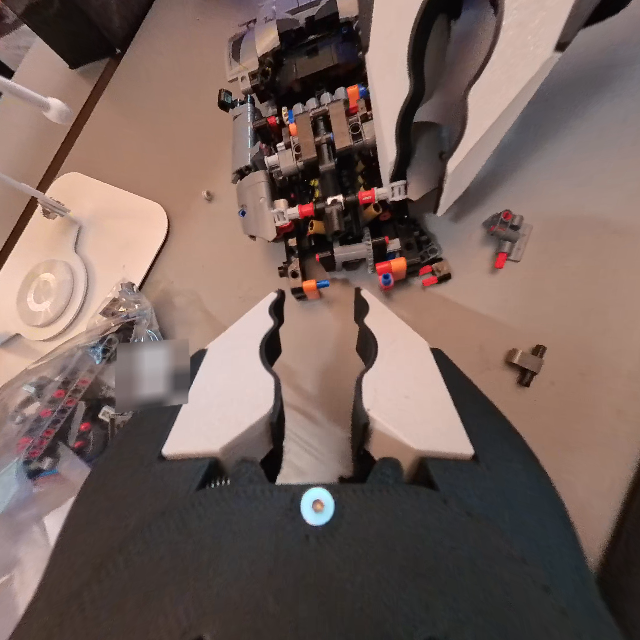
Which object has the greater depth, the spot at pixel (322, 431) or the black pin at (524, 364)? the spot at pixel (322, 431)
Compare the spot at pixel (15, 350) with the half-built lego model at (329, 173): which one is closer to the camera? the half-built lego model at (329, 173)
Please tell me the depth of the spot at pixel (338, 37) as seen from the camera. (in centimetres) 16.9 cm
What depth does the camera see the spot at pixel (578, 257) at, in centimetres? 15.2 cm
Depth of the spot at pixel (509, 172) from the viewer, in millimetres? 171 mm
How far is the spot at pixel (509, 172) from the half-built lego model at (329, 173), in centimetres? 12.0 cm
